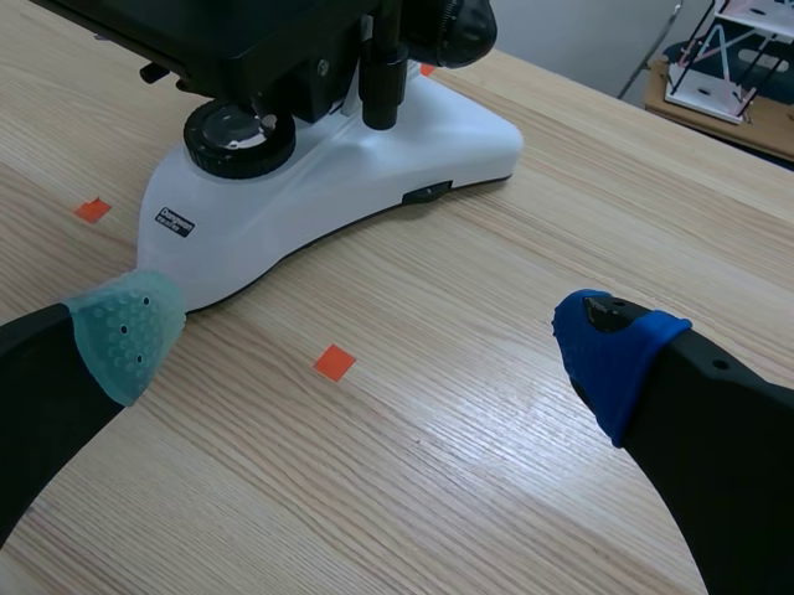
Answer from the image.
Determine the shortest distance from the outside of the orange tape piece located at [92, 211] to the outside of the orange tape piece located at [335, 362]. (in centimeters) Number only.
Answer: 19.5
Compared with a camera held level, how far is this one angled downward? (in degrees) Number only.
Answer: 57
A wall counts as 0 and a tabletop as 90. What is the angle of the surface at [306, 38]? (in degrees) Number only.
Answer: 0
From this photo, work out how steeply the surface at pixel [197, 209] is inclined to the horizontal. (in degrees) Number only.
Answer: 29
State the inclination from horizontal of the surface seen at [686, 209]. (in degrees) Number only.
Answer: 0
